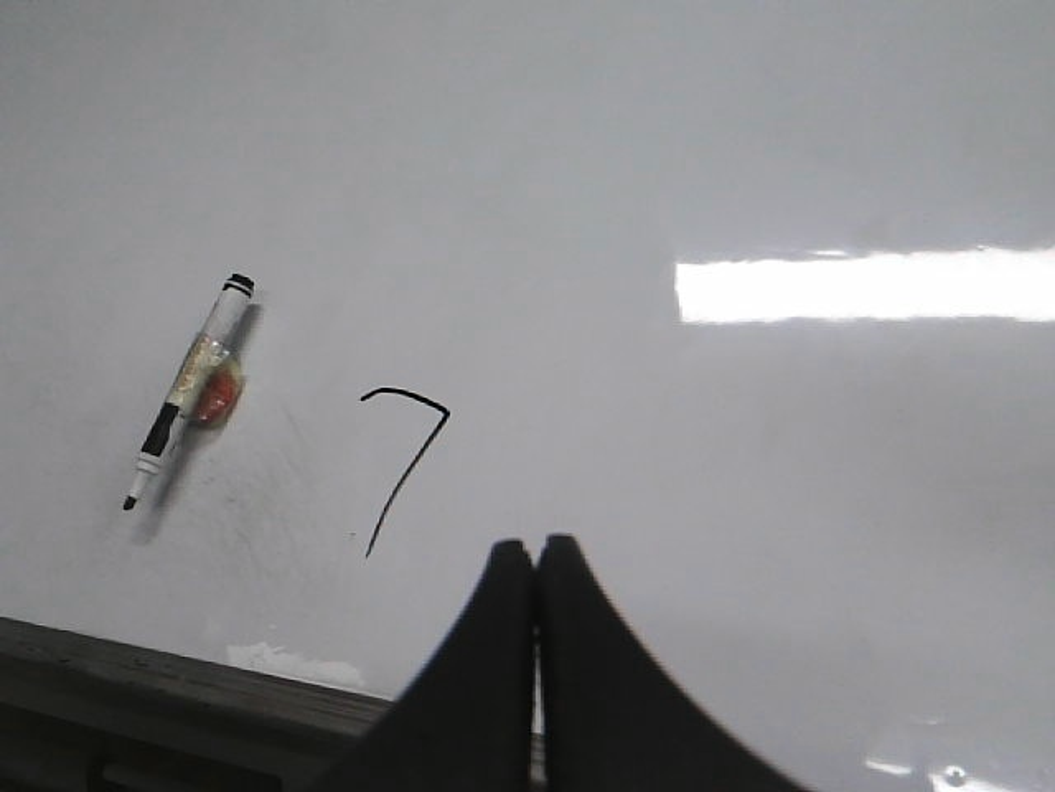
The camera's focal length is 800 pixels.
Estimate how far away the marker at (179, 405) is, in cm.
41.7
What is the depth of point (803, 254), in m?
0.374
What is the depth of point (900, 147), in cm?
37.7
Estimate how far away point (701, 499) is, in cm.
34.6
